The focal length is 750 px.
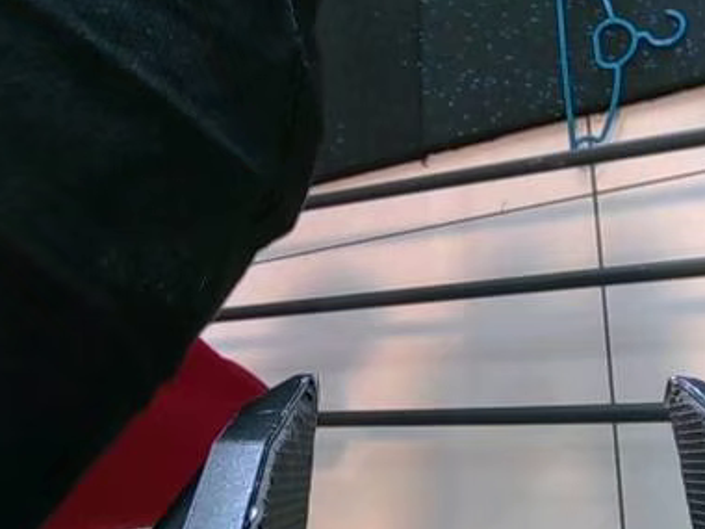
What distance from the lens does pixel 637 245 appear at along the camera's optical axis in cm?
74.1

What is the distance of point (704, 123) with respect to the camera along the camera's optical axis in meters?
0.75

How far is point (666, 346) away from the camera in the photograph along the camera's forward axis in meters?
0.69

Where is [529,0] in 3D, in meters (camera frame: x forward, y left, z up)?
(0.904, -0.214, 0.317)

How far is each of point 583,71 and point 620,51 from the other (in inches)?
1.76

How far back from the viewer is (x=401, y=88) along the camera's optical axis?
95.4cm

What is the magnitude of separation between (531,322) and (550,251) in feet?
0.26

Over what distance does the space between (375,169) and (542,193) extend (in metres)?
0.22

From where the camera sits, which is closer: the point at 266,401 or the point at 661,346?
the point at 266,401

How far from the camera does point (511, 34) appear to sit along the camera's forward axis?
2.951 feet

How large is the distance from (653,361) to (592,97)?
1.000 ft

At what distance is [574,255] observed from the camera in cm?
77.4

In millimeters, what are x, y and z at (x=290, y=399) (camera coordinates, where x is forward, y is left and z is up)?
(104, 8, -18)

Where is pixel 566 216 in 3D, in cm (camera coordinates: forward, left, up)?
(79.5, -23.1, 5.2)

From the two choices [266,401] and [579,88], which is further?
[579,88]

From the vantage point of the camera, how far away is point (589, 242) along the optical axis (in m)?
0.77

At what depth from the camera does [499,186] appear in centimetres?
85.2

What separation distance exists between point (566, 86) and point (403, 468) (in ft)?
1.50

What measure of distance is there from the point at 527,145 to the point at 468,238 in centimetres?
12.5

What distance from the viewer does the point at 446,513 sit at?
742mm
